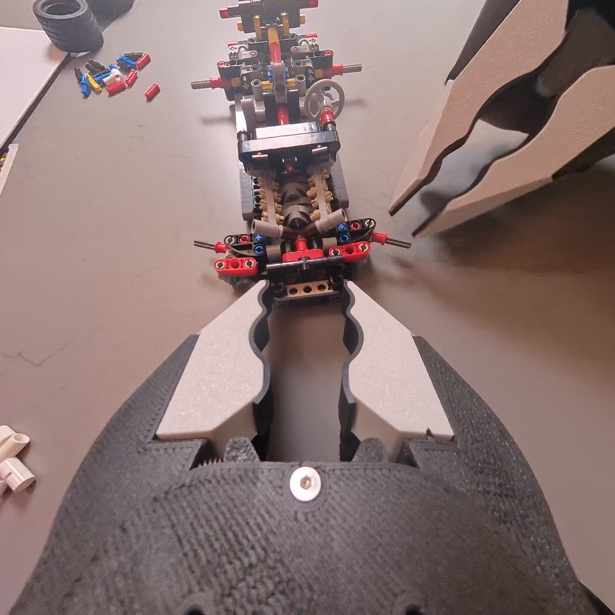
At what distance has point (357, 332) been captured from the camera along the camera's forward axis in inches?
3.84

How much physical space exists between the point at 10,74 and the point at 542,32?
389 millimetres

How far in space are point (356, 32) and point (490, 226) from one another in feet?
0.758

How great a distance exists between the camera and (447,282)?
0.166 m

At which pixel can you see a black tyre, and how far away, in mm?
[68,30], 222 mm

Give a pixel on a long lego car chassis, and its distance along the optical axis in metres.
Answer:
(289, 139), 0.137 metres

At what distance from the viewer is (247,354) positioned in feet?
0.279

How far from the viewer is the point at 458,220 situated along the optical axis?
146 mm

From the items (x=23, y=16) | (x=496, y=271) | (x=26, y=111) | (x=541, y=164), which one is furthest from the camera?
(x=23, y=16)

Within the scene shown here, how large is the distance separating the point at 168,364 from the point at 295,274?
78 mm

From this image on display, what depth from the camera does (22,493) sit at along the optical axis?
132 mm

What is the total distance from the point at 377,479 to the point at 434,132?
0.510 feet

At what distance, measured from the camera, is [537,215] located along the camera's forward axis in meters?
0.180

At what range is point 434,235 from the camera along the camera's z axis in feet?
0.581

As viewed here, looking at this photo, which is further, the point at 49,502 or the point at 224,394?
the point at 49,502

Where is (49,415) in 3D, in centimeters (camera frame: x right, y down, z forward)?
(-14.4, 6.0, 14.4)

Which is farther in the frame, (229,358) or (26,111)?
(26,111)

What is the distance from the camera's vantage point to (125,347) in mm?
155

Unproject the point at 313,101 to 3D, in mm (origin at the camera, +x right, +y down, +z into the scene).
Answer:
(4, -124, 155)
